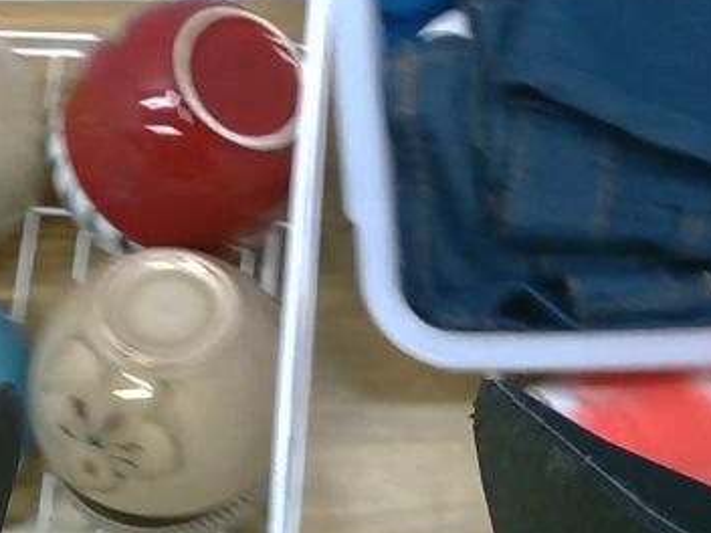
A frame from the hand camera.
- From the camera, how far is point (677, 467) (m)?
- 0.369 m
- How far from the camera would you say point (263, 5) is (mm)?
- 462 mm
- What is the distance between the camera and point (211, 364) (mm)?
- 278 mm
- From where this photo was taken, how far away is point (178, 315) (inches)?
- 11.1 in
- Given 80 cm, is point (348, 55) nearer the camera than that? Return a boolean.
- True
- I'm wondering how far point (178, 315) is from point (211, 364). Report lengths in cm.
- 2.1 cm
